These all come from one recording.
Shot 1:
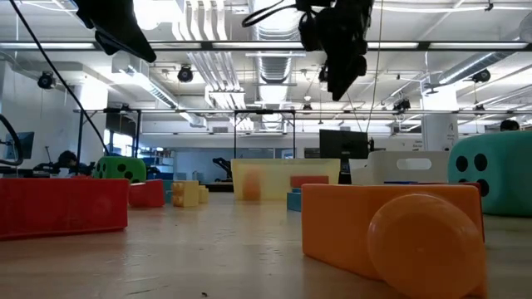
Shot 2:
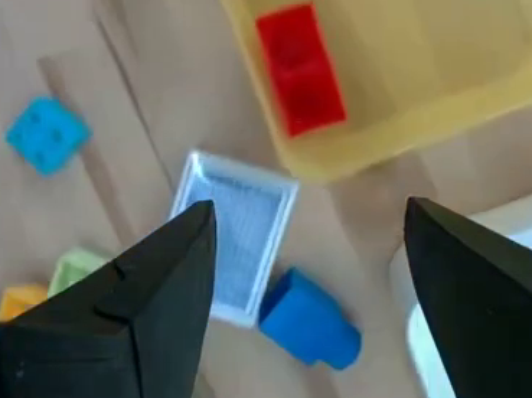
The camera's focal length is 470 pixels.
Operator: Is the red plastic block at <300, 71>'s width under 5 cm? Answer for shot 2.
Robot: yes
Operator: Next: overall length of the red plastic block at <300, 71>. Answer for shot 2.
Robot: roughly 6.2 cm
